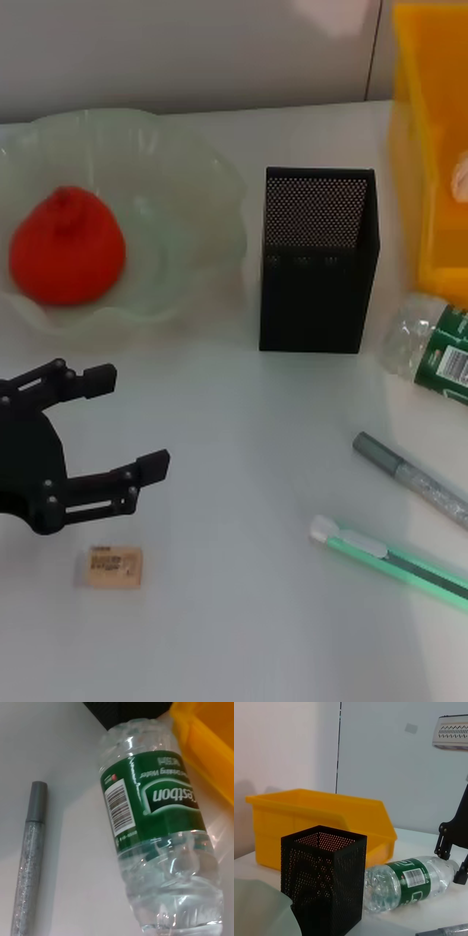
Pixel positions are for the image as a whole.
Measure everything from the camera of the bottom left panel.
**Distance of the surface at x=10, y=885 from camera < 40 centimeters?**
Yes

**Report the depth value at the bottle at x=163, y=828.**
16.8 centimeters

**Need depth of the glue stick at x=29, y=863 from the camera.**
20.9 centimeters

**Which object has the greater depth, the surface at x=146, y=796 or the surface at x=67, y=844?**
The surface at x=67, y=844

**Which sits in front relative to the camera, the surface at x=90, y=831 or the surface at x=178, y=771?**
The surface at x=178, y=771

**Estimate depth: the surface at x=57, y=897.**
21.1 centimeters

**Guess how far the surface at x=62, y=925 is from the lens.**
20.6 centimeters

